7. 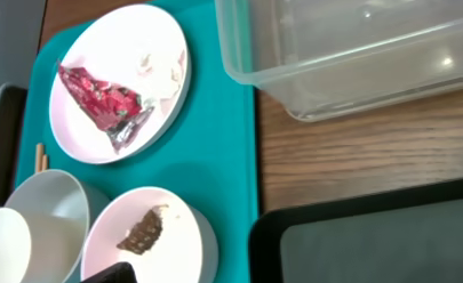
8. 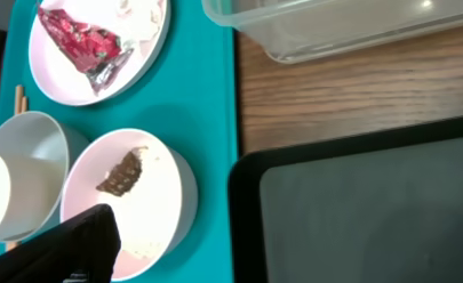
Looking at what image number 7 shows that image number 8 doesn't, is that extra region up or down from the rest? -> up
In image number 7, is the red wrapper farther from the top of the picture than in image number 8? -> yes
